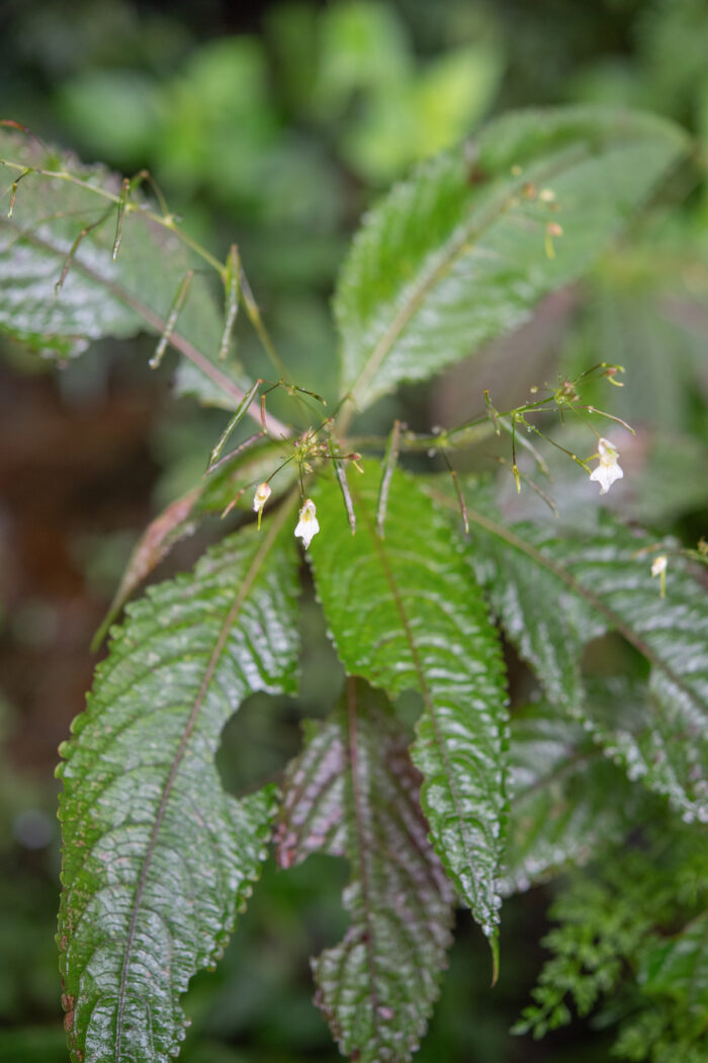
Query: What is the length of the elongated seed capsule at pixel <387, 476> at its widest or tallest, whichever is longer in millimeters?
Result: 19 mm.
